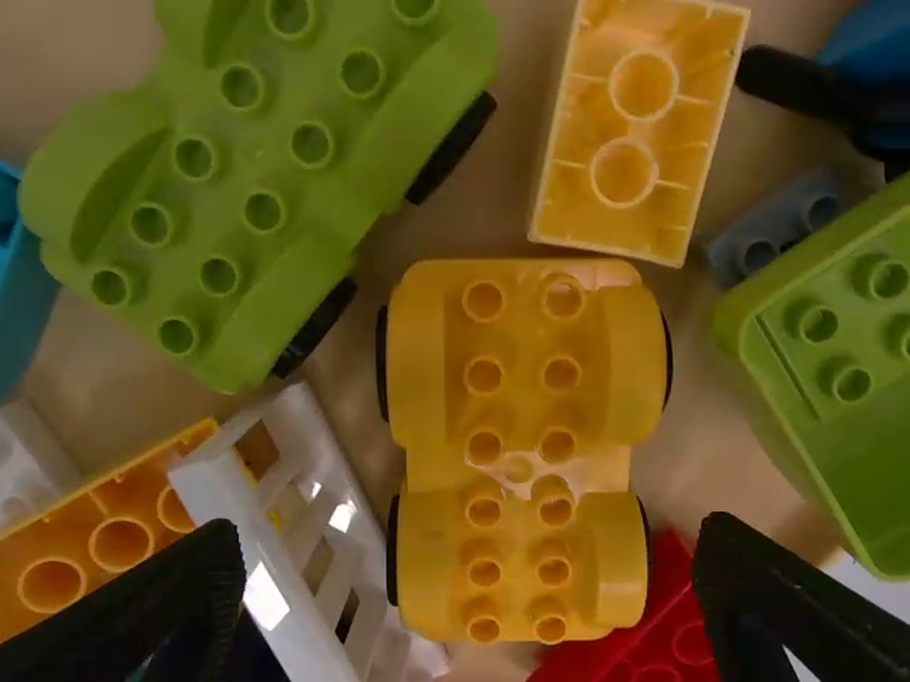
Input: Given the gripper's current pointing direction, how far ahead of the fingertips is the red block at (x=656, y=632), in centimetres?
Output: 2.3 centimetres
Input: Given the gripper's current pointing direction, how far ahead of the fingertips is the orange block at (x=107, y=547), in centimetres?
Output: 2.3 centimetres
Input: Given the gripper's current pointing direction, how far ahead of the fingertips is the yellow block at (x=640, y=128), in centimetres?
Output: 5.0 centimetres
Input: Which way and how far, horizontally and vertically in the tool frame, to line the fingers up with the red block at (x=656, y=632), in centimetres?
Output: right by 4.7 centimetres; down by 5.4 centimetres
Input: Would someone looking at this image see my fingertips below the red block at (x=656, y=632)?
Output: no
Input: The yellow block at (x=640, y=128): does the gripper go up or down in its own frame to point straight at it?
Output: up
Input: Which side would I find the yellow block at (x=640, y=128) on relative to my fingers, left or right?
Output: right
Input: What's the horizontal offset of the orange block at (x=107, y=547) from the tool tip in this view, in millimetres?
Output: left by 83 millimetres
